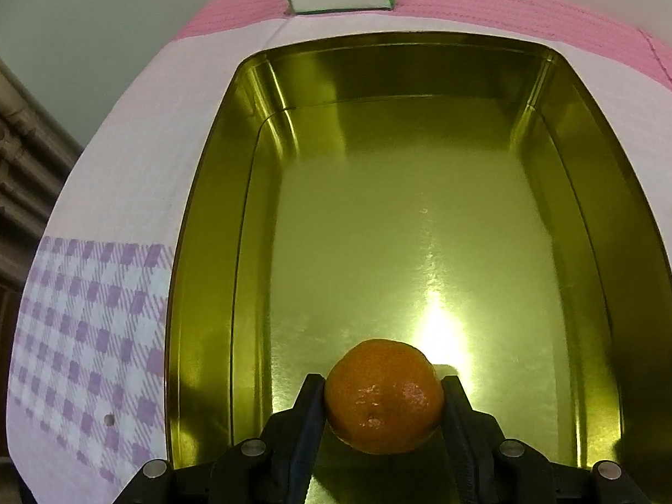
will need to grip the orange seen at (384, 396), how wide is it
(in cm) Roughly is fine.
4 centimeters

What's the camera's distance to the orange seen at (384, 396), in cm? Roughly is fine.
10 centimeters

